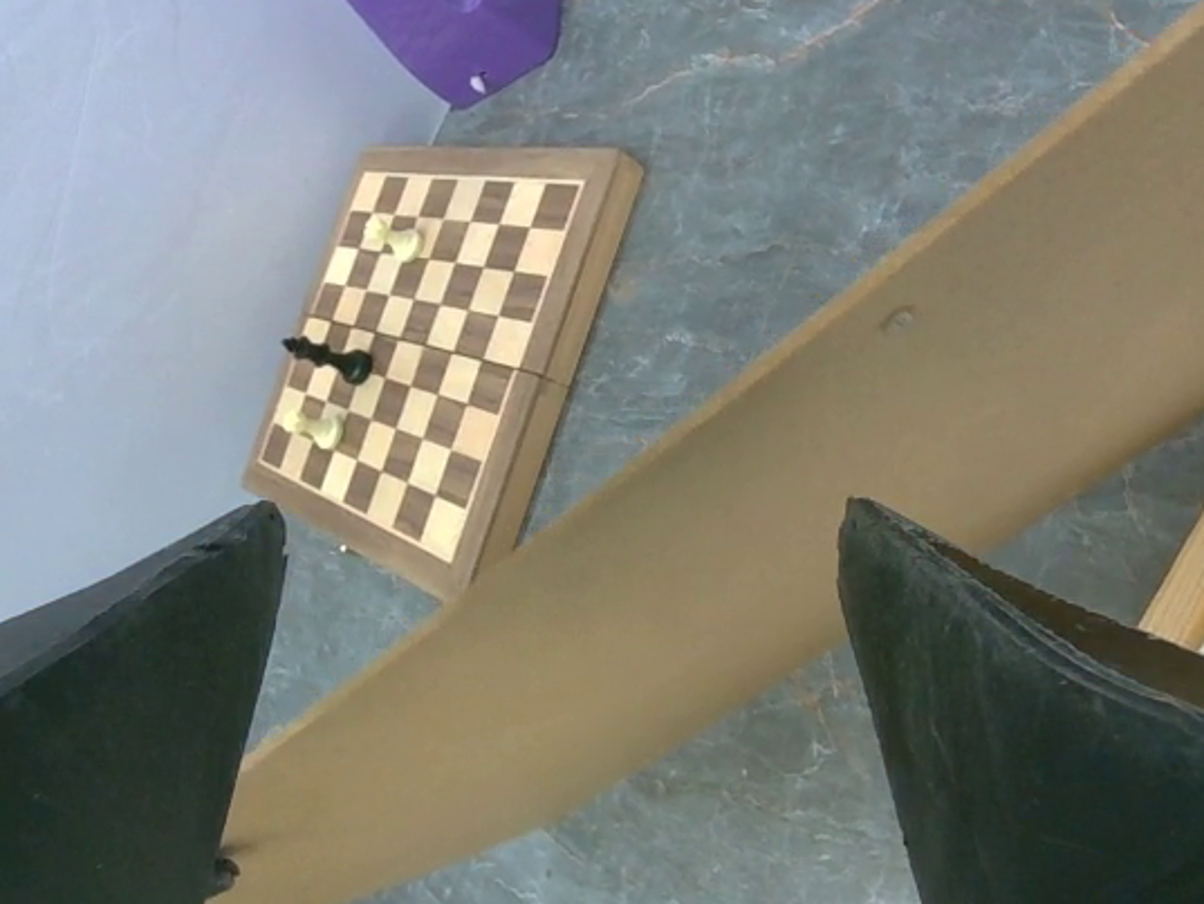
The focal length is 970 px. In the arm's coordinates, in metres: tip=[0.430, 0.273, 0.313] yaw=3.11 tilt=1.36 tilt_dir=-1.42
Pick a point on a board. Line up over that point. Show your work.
Board: at (1160, 317)
Where the gripper would land: (1080, 699)
Error right in the picture ≈ 0.072 m
Error up in the picture ≈ 0.068 m
Picture right, in the arm's axes = (cos(yaw), sin(yaw)) = (cos(3.11), sin(3.11)) = (-1.000, 0.032)
Picture up, in the arm's axes = (-sin(yaw), cos(yaw)) = (-0.032, -1.000)
Move = error right × picture right + error up × picture up = 0.072 × (-1.000, 0.032) + 0.068 × (-0.032, -1.000) = (-0.074, -0.066) m
Goal = tip + move = (0.430, 0.273) + (-0.074, -0.066) = (0.356, 0.207) m
Distance to move = √((-0.074)² + (-0.066)²) = 0.099 m
Lined up before the move (within 0.02 m)? 0.099 ≥ 0.02, so no
